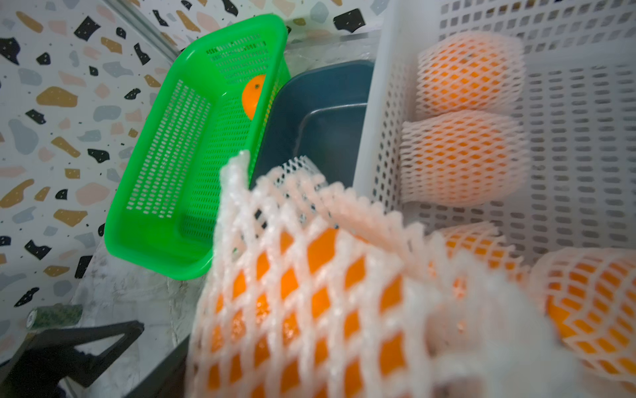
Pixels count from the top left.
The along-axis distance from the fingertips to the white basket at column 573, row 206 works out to one hundred thirteen millimetres.
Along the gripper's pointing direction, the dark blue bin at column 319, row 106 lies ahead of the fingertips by three hundred ten millimetres.
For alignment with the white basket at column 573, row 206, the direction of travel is right.
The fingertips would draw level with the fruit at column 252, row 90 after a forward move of three hundred twenty millimetres.
